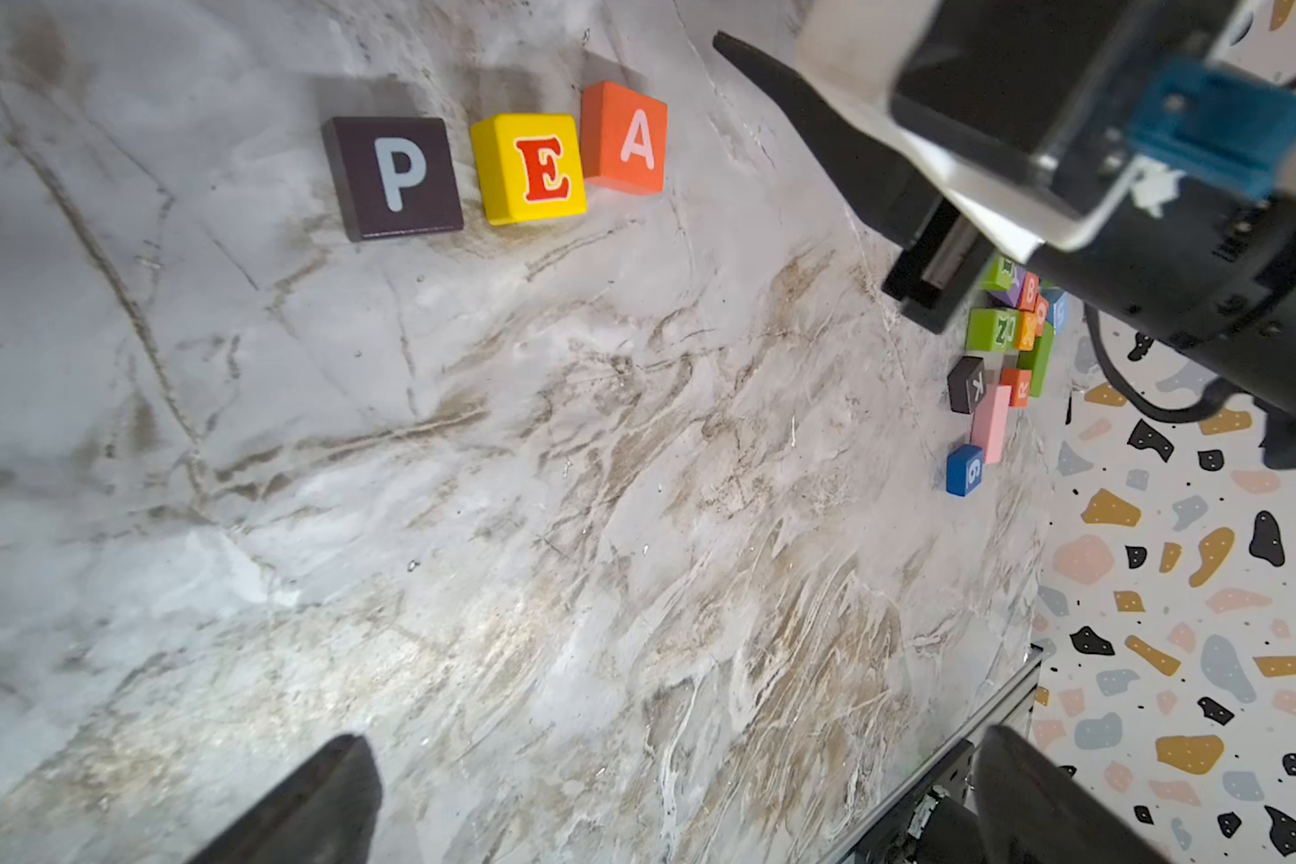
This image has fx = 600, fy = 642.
Is the block near <521, 144>'s width under 1.6 cm? Answer in JSON.
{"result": false}

In this picture, how far from the camera is the block near <521, 144> (centimetres)? Answer in JSON.
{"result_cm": 18.4}

